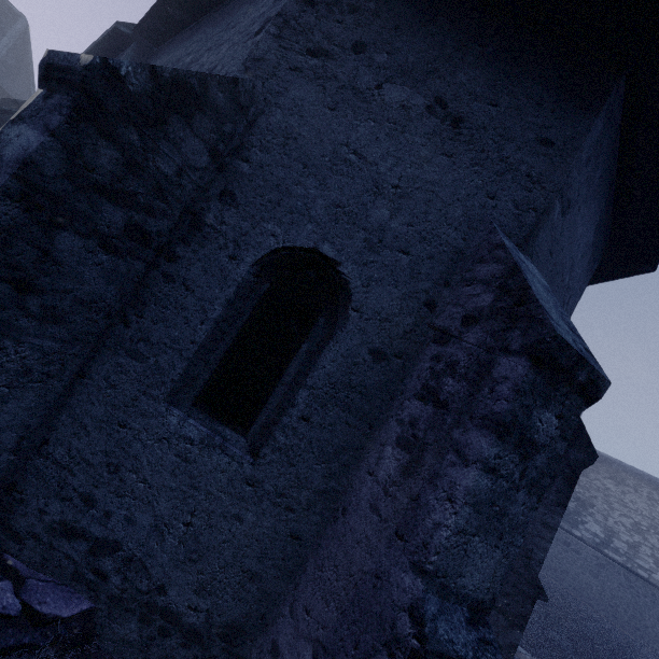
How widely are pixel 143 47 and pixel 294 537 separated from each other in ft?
32.5

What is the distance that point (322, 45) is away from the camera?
354 centimetres

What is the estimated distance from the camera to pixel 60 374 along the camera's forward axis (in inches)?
113

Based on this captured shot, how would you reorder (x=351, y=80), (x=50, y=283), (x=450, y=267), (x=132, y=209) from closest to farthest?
1. (x=50, y=283)
2. (x=132, y=209)
3. (x=450, y=267)
4. (x=351, y=80)

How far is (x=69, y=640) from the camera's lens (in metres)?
2.59

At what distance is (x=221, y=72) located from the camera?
12.4 feet

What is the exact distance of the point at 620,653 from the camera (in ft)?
36.9

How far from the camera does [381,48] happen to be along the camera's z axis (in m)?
3.54

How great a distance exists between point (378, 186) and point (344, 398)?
6.70ft

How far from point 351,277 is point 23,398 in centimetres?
288

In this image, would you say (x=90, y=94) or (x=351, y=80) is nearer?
(x=90, y=94)

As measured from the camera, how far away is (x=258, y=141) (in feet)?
11.1

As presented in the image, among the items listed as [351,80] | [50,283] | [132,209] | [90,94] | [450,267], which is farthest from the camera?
[351,80]

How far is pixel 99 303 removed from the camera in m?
2.87

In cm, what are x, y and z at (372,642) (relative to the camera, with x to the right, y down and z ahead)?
(25, 185, 201)

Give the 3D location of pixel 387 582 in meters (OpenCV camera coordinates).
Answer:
(0.36, 1.58, 2.14)

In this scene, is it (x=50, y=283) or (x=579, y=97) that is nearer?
(x=50, y=283)

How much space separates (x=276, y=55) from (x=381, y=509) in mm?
4302

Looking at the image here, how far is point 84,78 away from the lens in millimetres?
2164

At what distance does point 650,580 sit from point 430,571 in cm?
2561

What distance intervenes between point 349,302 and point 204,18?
6229mm

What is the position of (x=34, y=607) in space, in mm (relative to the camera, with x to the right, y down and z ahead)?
(-2173, 2055, 2485)

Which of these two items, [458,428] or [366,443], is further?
[366,443]
